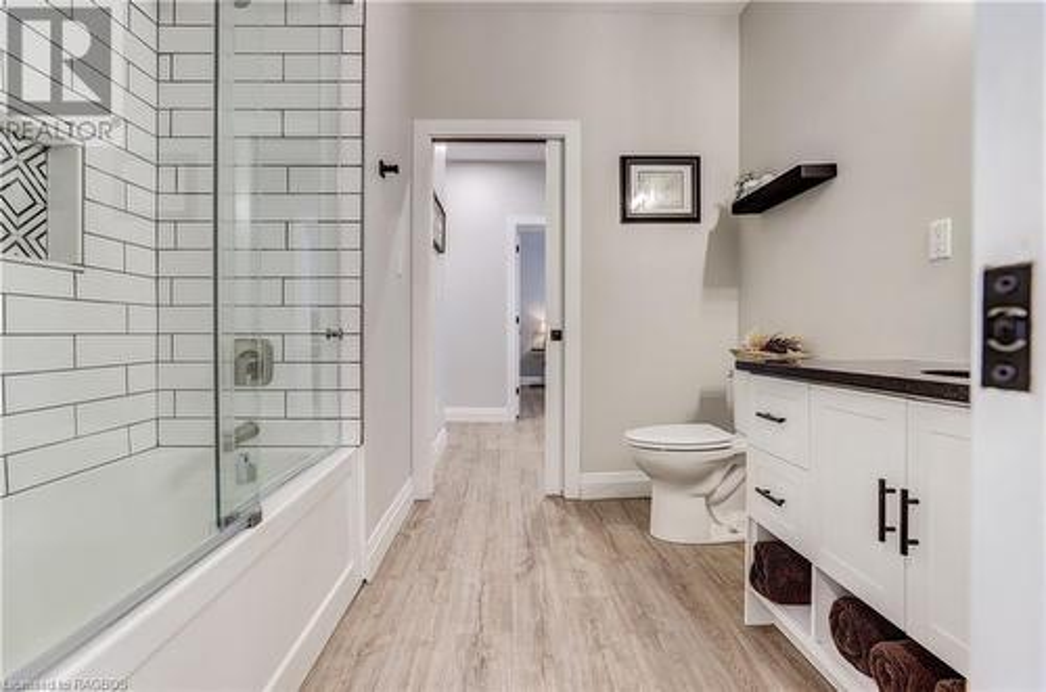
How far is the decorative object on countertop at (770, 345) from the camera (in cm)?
194.5
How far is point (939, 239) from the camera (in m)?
1.60
